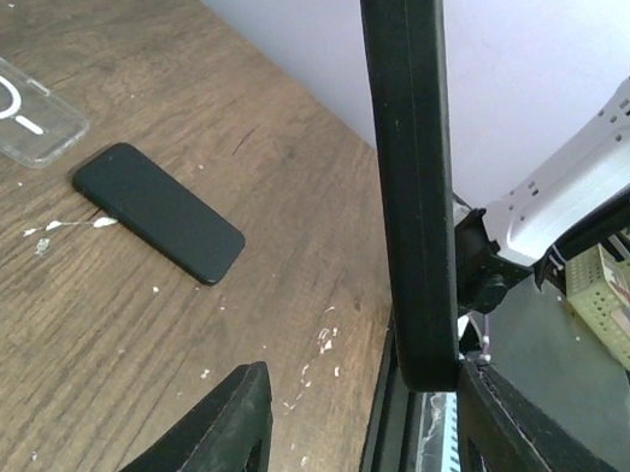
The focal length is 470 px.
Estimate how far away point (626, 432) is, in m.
0.747
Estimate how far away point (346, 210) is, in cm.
61.1
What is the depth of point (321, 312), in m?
0.480
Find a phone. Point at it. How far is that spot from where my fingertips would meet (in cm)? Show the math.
Where the fingertips would meet: pixel (362, 389), depth: about 9.5 cm
Phone: pixel (122, 182), depth: about 40.4 cm
Ahead = object depth - fingertip depth = 40.4 - 9.5 = 30.9 cm
Right of the fingertips: about -20.4 cm
Down from the fingertips: about -6.5 cm
Total distance = sqrt(ahead^2 + right^2 + down^2) = sqrt(30.9^2 + (-20.4)^2 + (-6.5)^2) = 37.6 cm
